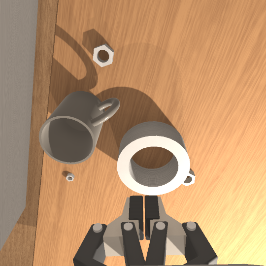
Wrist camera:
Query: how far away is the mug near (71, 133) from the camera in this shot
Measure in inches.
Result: Approx. 14.5 inches.
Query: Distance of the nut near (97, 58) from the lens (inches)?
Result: Approx. 12.8 inches.
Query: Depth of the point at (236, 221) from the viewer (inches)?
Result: Approx. 18.9 inches.
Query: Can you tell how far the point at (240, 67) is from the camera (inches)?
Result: Approx. 13.1 inches.
